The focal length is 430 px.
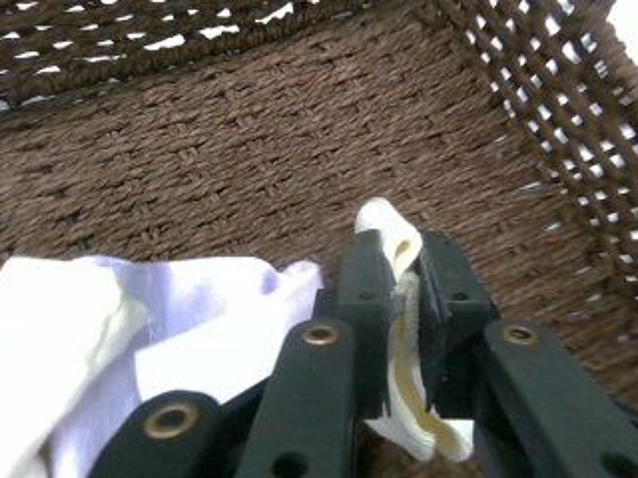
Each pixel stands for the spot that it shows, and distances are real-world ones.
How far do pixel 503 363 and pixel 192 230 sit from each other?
137 millimetres

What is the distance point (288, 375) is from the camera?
63 mm

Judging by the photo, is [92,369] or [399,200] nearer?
[92,369]

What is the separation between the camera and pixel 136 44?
0.599 feet

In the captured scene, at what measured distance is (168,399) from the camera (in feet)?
0.204

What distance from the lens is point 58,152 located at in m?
0.178

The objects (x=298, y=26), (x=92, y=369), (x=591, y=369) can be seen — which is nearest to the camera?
(x=92, y=369)

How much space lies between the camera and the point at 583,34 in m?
0.138

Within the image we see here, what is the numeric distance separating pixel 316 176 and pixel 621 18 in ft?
0.388

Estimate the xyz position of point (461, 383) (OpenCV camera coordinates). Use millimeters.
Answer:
(27, 27, 79)

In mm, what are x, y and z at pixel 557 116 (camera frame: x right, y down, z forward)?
(96, -50, 167)

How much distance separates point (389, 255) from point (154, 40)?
0.145 meters

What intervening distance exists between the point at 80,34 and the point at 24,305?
0.109 meters

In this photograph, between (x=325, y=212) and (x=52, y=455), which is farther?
(x=325, y=212)

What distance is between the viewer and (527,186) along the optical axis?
0.190 meters

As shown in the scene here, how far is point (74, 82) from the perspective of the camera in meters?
0.183

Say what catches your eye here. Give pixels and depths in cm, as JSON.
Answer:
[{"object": "cream cloth strip", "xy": [401, 337], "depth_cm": 9.6}]

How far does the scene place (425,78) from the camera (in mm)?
198
